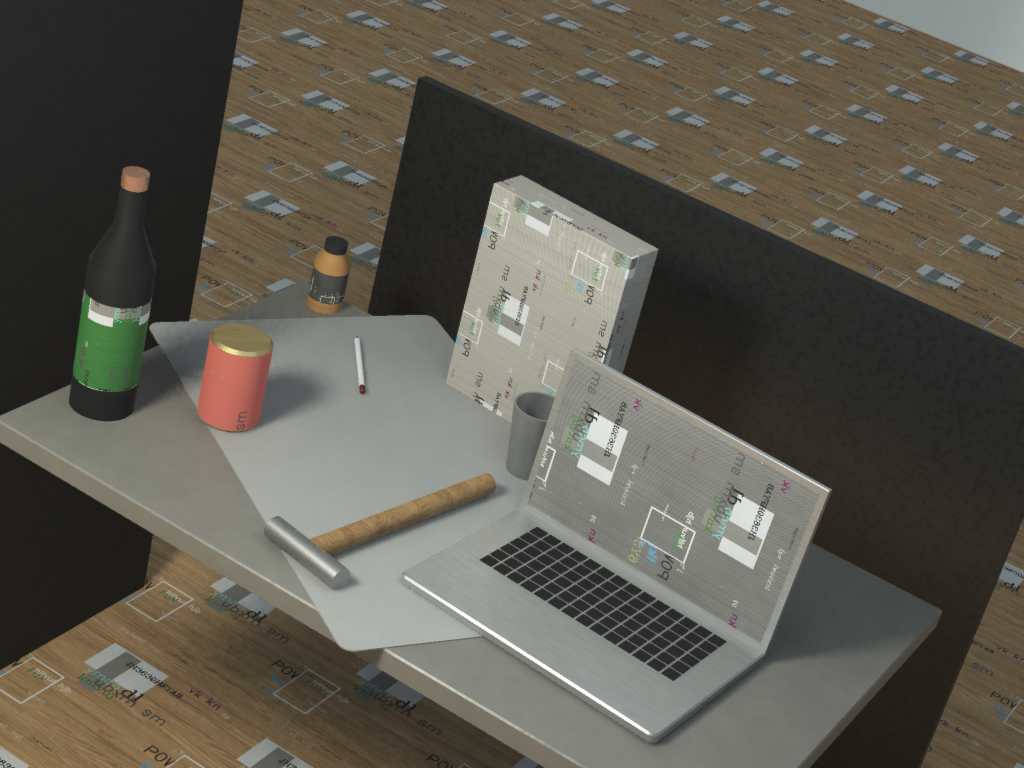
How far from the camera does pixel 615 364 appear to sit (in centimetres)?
249.9

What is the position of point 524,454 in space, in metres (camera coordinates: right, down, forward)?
(0.015, 0.084, 2.457)

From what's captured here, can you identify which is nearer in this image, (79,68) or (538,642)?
(538,642)

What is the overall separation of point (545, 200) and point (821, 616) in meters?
0.594

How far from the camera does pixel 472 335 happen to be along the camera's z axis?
2589 mm

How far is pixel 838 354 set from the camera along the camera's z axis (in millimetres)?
2637

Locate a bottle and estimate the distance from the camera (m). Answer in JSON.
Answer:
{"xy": [115, 310], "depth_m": 2.313}

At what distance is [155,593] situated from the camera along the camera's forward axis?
3.171 m

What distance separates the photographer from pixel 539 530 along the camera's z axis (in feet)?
7.756

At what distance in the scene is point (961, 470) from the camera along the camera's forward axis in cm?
259.6

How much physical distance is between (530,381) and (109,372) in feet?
1.706

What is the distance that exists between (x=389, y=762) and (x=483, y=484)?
707 millimetres

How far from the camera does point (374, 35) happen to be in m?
5.489

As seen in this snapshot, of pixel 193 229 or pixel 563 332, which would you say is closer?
pixel 563 332

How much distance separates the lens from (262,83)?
5.028m

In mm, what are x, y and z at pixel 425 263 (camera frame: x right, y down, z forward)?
(-123, -172, 2941)

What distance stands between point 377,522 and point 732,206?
2885mm
